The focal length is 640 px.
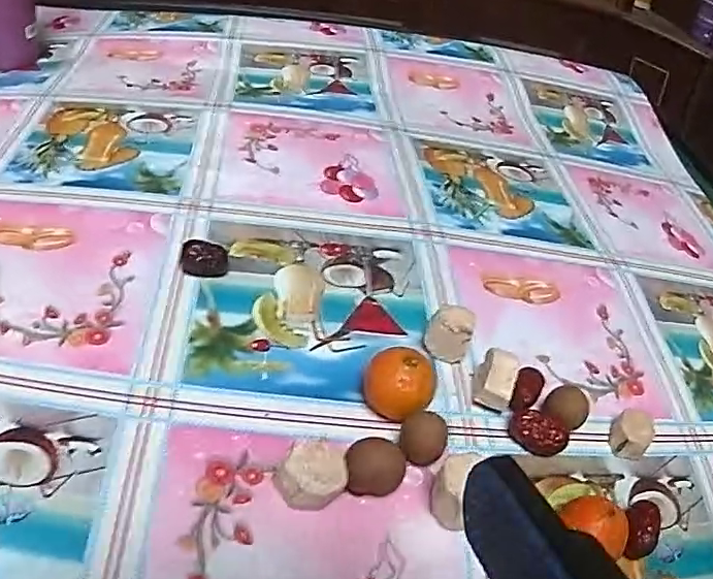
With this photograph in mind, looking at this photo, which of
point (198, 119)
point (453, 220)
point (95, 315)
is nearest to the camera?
point (95, 315)

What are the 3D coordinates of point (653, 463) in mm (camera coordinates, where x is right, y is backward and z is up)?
(158, -294, -86)

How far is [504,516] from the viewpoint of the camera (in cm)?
10.2

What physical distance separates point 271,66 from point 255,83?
0.039 m

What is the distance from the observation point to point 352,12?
128.7cm

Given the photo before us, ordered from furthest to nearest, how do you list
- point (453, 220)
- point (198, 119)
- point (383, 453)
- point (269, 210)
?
point (198, 119) > point (453, 220) > point (269, 210) > point (383, 453)

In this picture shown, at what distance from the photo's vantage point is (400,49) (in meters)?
0.628

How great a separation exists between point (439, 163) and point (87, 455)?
341mm

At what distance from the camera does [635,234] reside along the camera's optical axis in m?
0.467

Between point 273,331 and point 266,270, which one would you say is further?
point 266,270

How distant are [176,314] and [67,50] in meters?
0.390

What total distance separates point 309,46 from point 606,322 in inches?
15.64

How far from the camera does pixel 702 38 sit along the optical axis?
1352 millimetres

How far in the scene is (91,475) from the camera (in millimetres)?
224

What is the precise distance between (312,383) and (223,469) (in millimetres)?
63

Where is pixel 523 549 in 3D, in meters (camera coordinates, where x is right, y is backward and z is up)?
(0.029, -0.094, -0.041)

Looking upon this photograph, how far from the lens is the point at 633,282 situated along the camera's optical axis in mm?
411

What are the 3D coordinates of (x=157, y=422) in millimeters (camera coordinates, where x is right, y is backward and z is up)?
(-82, -252, -56)

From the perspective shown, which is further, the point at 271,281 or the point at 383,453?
the point at 271,281

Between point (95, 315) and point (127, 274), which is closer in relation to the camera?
point (95, 315)

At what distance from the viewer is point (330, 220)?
0.390 metres

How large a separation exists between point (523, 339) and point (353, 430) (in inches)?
4.83

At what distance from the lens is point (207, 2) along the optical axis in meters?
1.223
